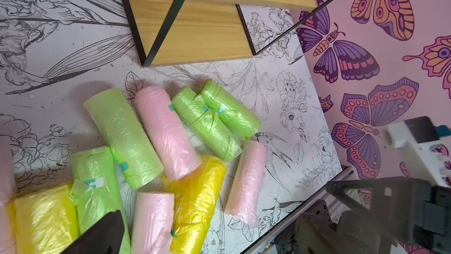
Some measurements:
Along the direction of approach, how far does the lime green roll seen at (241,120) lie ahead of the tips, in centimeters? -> 25.9 centimeters
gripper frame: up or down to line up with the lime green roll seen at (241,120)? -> down
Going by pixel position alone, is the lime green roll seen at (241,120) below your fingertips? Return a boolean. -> false
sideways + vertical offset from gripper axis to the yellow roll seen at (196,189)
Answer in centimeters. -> left by 2.3 centimeters, down by 13.4 centimeters
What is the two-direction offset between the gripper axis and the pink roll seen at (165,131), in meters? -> left by 0.070 meters, down by 0.056 meters
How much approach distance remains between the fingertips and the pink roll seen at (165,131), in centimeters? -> 18.2 centimeters
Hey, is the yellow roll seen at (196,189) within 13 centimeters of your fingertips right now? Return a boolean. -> false
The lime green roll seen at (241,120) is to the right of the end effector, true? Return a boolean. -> true
